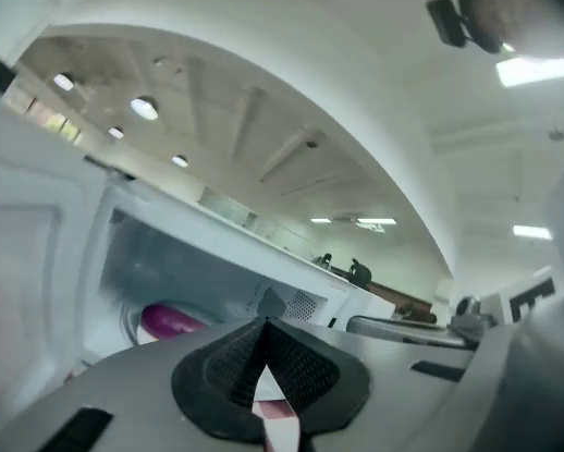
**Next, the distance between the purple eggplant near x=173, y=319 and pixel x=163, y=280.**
17.8 centimeters

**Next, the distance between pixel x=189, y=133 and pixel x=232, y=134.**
155.7 centimeters

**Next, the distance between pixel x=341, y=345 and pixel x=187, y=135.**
602.5 centimeters

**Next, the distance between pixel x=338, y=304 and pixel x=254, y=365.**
18.1 centimeters

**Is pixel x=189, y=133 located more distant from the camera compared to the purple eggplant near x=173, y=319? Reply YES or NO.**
YES

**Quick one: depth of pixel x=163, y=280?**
30.7 centimeters

